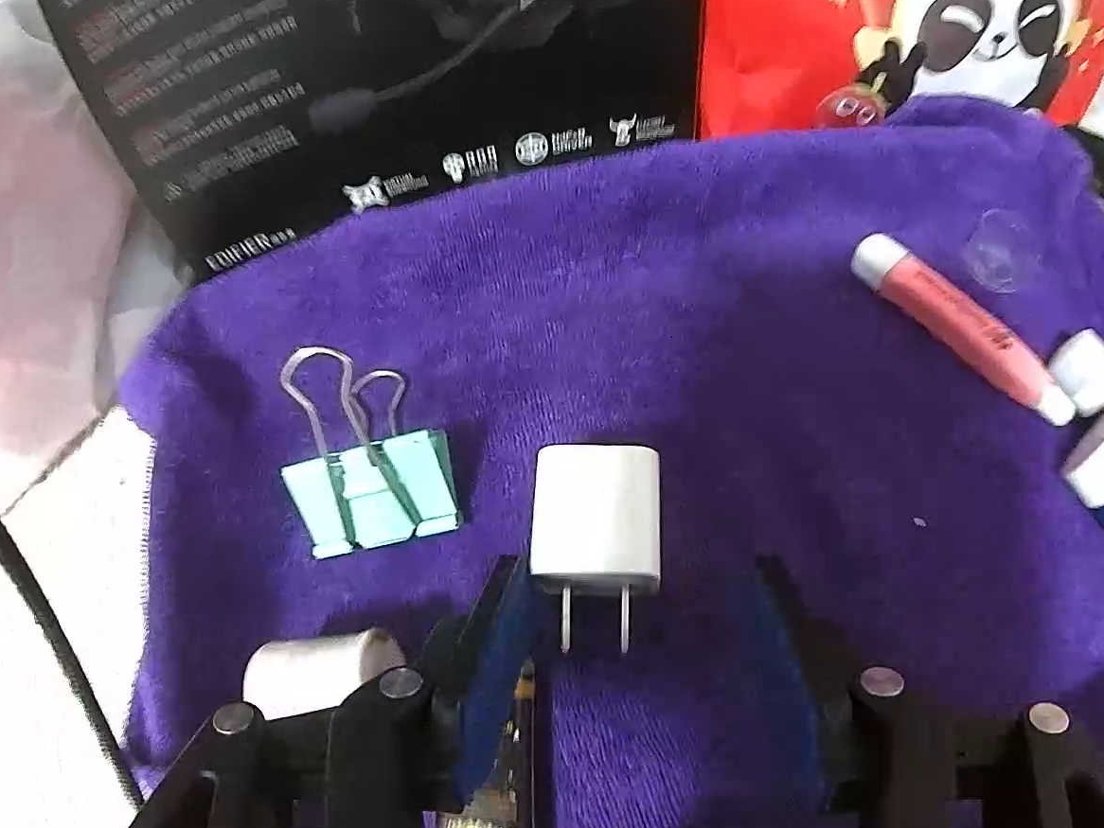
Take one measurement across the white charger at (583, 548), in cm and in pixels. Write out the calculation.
True span ≈ 2.6 cm
Endpoints: (530, 548), (660, 548)
Apparent span = 660 - 530 = 130 px
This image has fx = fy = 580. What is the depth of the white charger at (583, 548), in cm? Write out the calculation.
Depth = focal length × true span / apparent span = 580 × 2.6 / 130 = 11.6 cm
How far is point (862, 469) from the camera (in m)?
0.149
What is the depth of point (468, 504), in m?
0.144
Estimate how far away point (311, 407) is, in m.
0.149
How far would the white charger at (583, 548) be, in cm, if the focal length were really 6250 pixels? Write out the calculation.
Depth = focal length × true span / apparent span = 6250 × 2.6 / 130 = 125.0 cm
